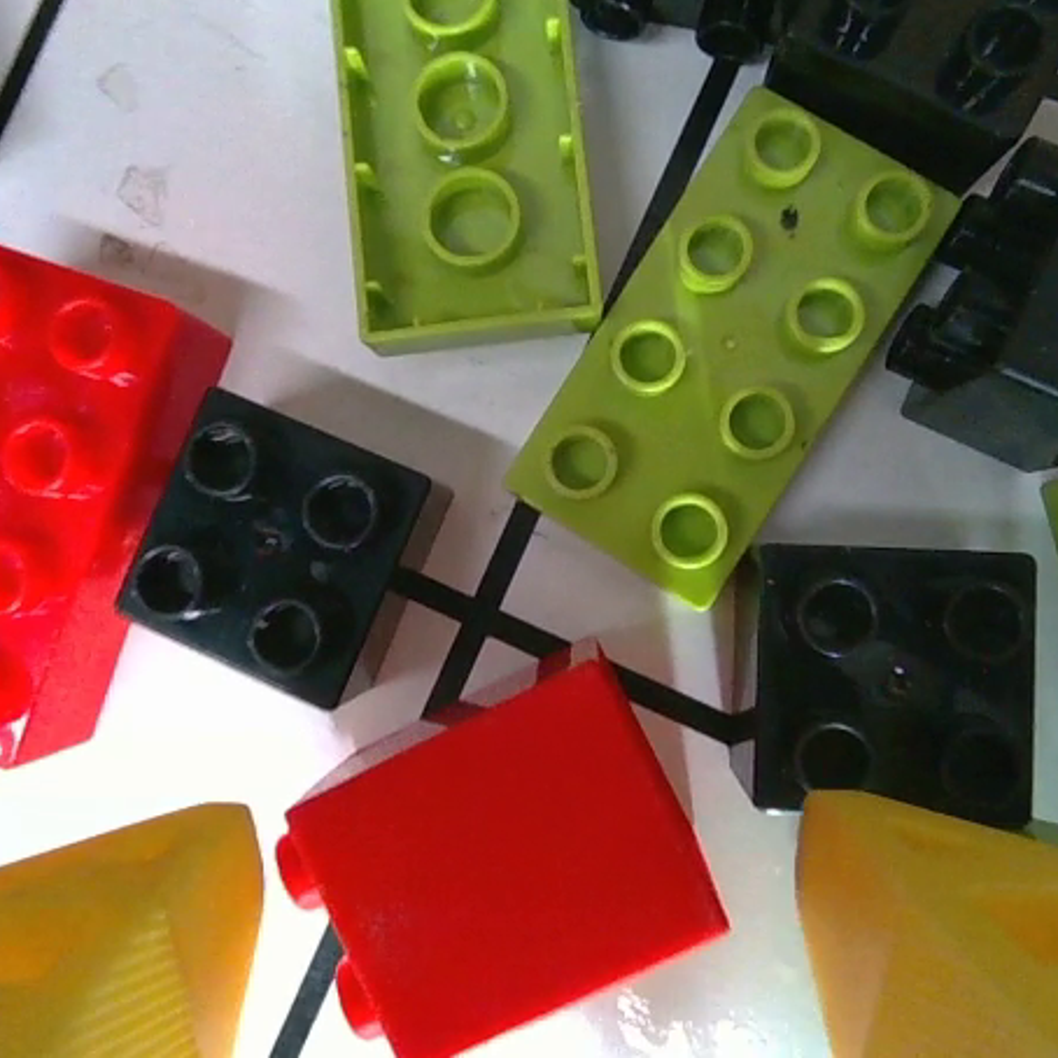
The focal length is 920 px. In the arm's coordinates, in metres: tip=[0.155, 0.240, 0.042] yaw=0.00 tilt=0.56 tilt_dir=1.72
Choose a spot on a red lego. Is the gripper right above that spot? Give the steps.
Red lego: pixel (506, 875)
Going straight down, the gripper lands at: (529, 834)
Gap right in the image ≈ -0.003 m
Gap up in the image ≈ -0.004 m
Image right, in the arm's axes = (cos(yaw), sin(yaw)) = (cos(0.00), sin(0.00)) = (1.000, 0.000)
Image up, in the arm's axes = (-sin(yaw), cos(yaw)) = (0.000, 1.000)
Move = gap right × image right + gap up × image up = -0.003 × (1.000, 0.000) + (-0.004) × (0.000, 1.000) = (-0.003, -0.004) m
New position = tip + move = (0.155, 0.240) + (-0.003, -0.004) = (0.152, 0.236) m
Length of the move = √((-0.003)² + (-0.004)²) = 0.005 m
Lined up (within 0.02 m)? 0.005 < 0.02, so yes
